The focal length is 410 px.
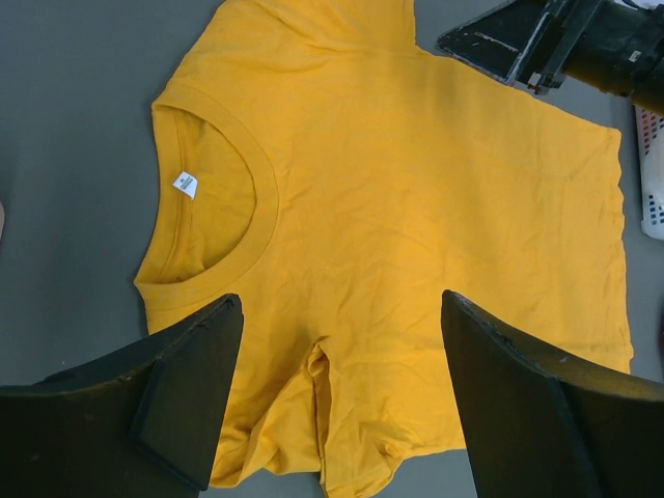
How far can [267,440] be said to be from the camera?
294 millimetres

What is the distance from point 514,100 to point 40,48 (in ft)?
1.653

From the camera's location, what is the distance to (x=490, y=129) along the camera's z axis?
1.623ft

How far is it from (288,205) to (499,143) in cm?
29.8

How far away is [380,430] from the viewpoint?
0.367m

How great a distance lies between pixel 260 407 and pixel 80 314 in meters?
0.144

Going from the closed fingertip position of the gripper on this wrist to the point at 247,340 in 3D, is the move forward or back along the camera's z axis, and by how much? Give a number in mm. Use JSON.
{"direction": "forward", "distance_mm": 172}

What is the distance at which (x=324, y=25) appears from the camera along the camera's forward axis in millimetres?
396

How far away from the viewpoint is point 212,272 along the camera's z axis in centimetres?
31.0

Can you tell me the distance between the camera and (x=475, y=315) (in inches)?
4.49

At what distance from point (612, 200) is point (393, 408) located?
48.2cm

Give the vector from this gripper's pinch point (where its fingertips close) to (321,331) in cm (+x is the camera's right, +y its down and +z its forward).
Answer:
(-1.5, 5.2, 20.3)

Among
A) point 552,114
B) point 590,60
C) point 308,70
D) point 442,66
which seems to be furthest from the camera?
point 552,114

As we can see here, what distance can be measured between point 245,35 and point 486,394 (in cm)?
35.4

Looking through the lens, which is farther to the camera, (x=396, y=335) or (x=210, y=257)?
(x=396, y=335)

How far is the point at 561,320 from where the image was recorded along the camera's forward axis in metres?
0.514

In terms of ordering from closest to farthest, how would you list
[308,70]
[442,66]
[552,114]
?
[308,70]
[442,66]
[552,114]

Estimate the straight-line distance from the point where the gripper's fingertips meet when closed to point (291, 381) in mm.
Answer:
174

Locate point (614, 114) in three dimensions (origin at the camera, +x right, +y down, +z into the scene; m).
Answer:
(0.446, -0.217, 0.644)

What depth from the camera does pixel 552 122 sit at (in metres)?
0.558

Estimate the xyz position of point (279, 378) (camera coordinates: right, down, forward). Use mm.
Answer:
(-46, 104, 326)

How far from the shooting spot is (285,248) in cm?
34.7

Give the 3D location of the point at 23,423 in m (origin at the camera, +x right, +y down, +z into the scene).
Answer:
(-0.039, 0.022, 0.050)

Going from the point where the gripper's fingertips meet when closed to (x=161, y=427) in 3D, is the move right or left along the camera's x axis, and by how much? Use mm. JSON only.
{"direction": "left", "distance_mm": 37}

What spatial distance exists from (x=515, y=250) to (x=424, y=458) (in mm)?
259

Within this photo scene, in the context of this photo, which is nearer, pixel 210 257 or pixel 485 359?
pixel 485 359

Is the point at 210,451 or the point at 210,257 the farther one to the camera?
the point at 210,257
